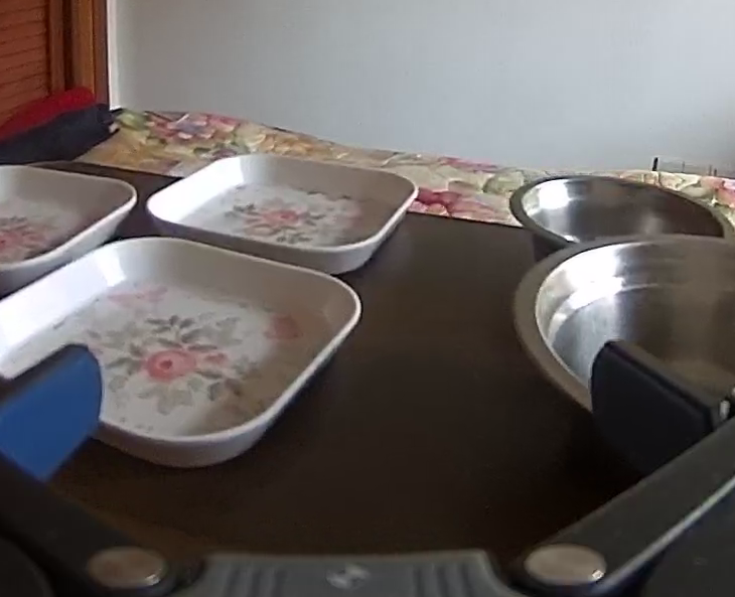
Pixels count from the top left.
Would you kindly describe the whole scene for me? Several white square dishes with pink flower designs sit on the left of a dark surface, and two shiny metal bowls sit on the right. A gripper with one blue and one black fingertip reaches in from the bottom. Behind them are a flowery fabric and a plain pale wall.
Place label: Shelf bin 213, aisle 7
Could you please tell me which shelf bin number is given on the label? Shelf bin 213.
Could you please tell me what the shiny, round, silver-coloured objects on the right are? They are metal bowls.
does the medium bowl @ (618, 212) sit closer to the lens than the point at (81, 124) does Yep.
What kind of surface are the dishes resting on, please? A dark brown tabletop.
